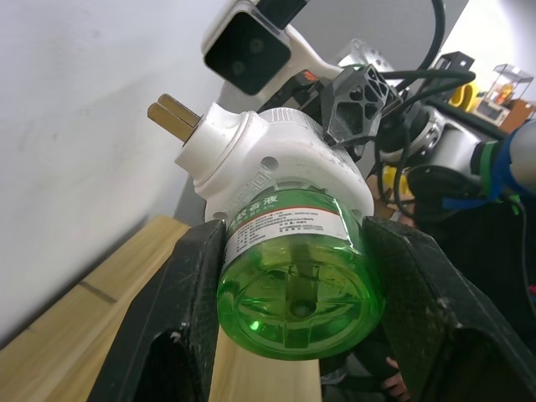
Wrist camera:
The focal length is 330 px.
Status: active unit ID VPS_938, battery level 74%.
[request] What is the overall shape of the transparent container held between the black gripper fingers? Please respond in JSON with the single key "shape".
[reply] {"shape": "round"}
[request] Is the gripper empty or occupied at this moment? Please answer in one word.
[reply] Occupied
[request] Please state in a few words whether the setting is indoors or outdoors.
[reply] Indoors, beside a pale wall
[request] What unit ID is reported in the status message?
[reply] The reported unit ID is VPS_938.
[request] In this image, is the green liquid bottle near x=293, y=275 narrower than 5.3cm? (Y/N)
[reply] Y
